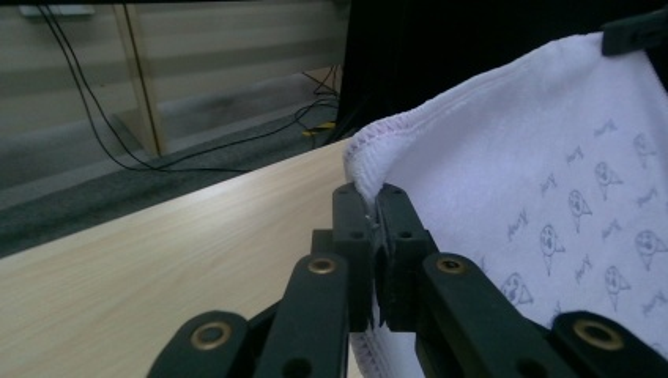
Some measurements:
What's the camera's distance to the point at (144,54)?
123.1 cm
What is the Euclidean distance between the point at (423,293) and the point at (144,54)?
145.2 cm
Say the depth of the point at (183,70).
137.0 cm
